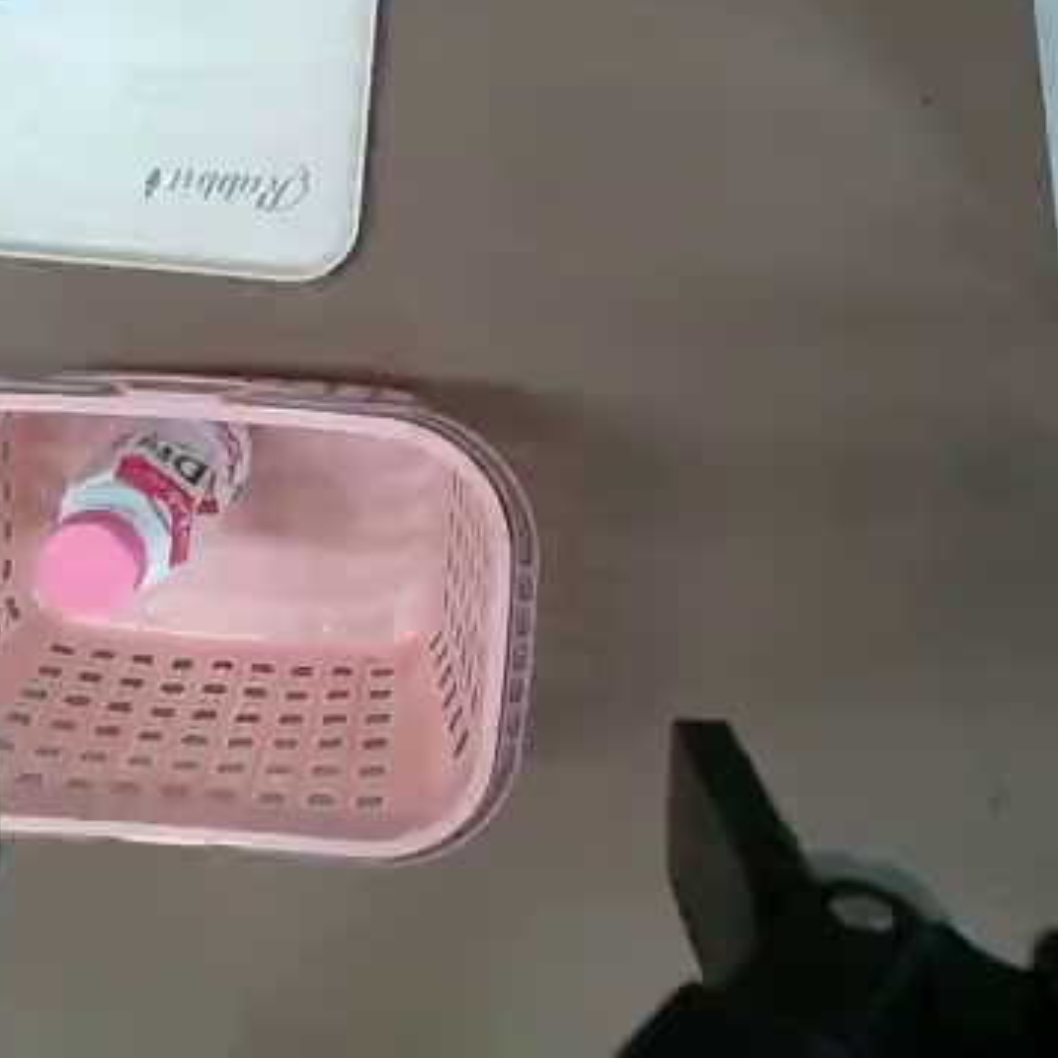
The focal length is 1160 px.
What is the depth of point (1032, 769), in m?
0.65
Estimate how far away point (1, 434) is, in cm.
60.0
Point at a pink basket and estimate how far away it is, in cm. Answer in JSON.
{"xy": [312, 694], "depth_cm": 61.6}
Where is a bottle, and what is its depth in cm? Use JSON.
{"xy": [128, 526], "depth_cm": 44.7}
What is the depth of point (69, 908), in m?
0.69
